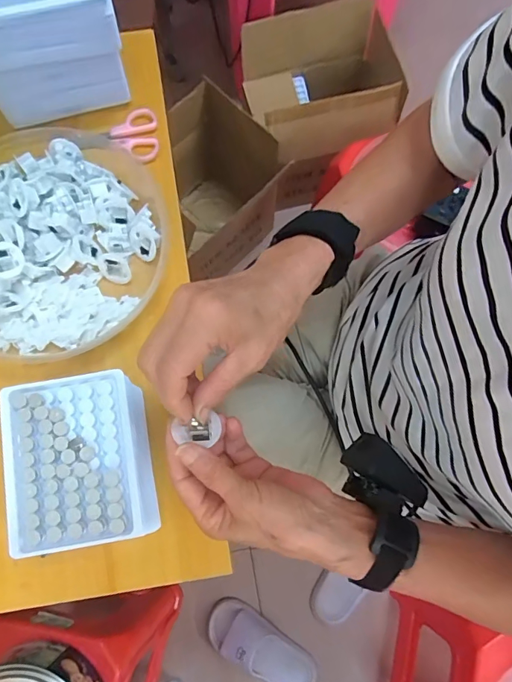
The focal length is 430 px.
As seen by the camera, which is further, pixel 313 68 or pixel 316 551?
pixel 313 68

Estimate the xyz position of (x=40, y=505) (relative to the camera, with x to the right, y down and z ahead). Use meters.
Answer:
(-0.161, 0.125, 0.301)

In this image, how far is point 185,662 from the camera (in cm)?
76.2

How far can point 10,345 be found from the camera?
400 millimetres

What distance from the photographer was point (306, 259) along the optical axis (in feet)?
0.976

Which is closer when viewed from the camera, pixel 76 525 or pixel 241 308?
pixel 241 308

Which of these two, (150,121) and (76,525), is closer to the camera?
(76,525)

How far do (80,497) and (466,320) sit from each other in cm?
29.0

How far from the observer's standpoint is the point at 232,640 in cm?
70.1

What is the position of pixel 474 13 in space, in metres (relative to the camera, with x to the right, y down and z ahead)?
(0.631, -0.919, 1.429)

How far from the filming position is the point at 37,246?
426mm

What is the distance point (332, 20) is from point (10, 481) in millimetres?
982

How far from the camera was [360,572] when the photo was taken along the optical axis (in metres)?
0.257

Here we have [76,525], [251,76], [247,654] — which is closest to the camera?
[76,525]

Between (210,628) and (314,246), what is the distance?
760 mm

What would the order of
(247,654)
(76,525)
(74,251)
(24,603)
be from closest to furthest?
(76,525)
(24,603)
(74,251)
(247,654)

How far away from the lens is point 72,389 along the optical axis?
337mm

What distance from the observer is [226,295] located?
0.254 meters

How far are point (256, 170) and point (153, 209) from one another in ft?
1.851

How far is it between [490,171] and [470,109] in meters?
0.045

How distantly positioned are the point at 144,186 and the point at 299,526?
375mm

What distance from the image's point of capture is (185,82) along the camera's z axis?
1.158 meters

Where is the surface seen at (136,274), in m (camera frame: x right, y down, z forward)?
(-0.119, -0.059, 0.441)
